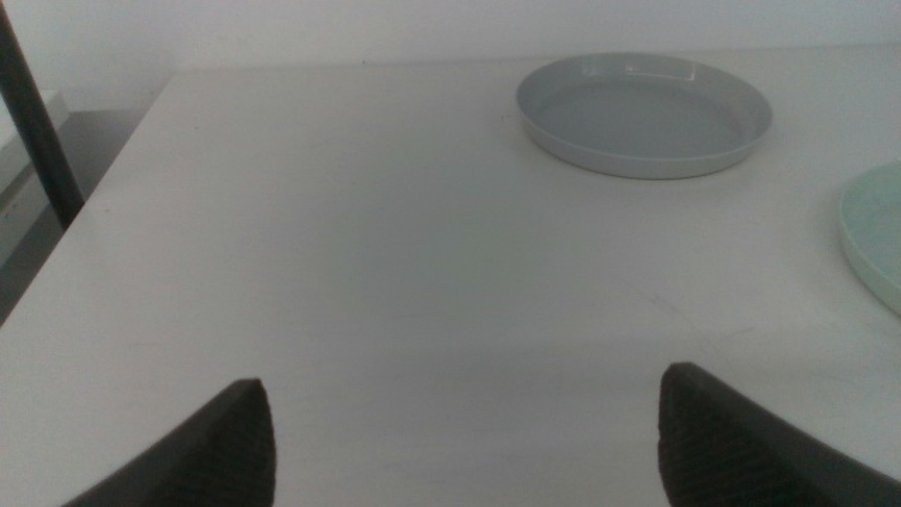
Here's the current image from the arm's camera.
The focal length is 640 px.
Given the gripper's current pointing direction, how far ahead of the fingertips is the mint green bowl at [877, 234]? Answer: Approx. 9.9 inches.
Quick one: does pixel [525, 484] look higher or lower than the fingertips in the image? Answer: Lower.
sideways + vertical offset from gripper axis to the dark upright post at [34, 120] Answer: Left: 9.6 inches / up: 0.5 inches.
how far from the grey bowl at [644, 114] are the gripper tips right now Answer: Approx. 17.0 inches.
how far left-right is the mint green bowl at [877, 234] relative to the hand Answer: Right: 9.6 inches.
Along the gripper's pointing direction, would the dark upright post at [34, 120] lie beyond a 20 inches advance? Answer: No.
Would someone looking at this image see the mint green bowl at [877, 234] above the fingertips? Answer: Yes.
